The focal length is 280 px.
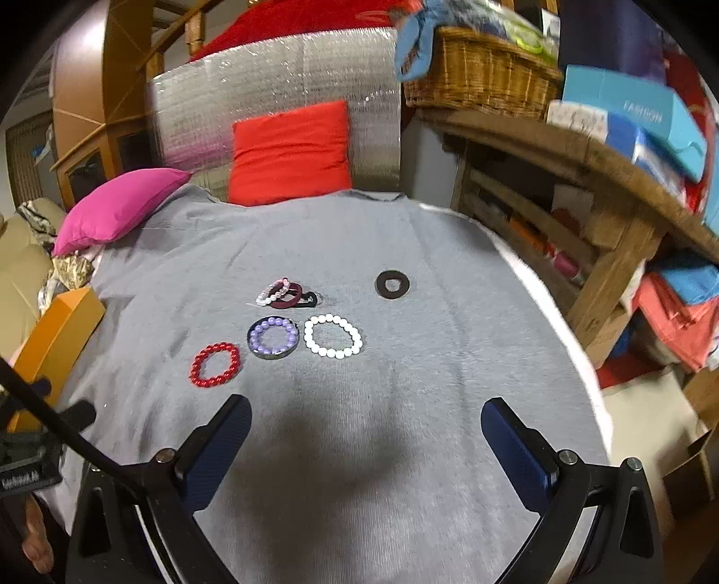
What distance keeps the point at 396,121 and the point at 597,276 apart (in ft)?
2.639

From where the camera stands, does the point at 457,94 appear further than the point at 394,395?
Yes

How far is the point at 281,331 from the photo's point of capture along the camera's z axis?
314 millimetres

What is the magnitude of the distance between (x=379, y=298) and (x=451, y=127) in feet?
1.786

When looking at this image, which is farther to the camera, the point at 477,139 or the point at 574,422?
the point at 477,139

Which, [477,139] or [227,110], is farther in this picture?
[227,110]

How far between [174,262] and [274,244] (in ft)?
0.745

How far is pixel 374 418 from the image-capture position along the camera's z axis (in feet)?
0.774

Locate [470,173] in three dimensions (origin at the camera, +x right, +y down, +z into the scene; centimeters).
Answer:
(40.7, -54.7, 90.1)

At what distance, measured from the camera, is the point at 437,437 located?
220 millimetres

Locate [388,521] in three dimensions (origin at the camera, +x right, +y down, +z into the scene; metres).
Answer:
(0.019, 0.157, 0.169)

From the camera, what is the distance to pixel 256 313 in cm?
33.4

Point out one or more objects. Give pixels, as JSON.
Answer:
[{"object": "flat black ring", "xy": [392, 284]}, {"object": "white bead bracelet", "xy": [334, 319]}, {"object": "orange box", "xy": [56, 342]}, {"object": "red bead bracelet", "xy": [235, 360]}, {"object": "wooden shelf", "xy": [584, 162]}, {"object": "purple bead bracelet", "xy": [272, 322]}]

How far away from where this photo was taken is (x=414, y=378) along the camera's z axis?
26.7 cm

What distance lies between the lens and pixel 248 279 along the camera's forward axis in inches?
15.57

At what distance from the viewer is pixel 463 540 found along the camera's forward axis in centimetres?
15.2

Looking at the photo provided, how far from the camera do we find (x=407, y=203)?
62.8 centimetres

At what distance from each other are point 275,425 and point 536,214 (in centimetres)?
72.8
